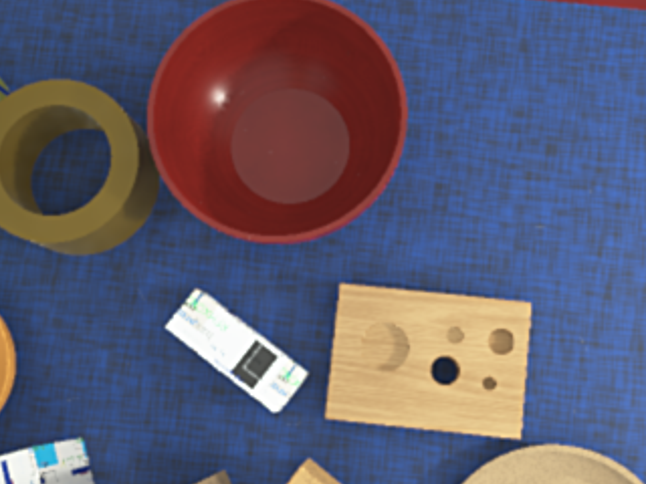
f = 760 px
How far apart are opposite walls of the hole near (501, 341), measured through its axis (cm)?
2 centimetres
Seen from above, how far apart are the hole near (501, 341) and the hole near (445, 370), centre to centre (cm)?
4 centimetres
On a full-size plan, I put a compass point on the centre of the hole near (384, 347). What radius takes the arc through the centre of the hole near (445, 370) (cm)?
4 centimetres
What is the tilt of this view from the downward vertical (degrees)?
12 deg
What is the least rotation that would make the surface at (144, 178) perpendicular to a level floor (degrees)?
1 deg
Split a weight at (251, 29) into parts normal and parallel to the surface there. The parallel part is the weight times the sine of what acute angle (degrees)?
68 deg
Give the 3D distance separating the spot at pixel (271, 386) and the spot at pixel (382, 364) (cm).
8 centimetres
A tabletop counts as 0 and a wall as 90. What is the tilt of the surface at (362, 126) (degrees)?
44 deg
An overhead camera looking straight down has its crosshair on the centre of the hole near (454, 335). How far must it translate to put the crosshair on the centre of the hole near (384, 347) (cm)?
5 centimetres
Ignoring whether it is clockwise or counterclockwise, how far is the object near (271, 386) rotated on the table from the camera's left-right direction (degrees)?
38 deg
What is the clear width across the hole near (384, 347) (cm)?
3 centimetres
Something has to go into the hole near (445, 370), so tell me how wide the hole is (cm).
2 centimetres
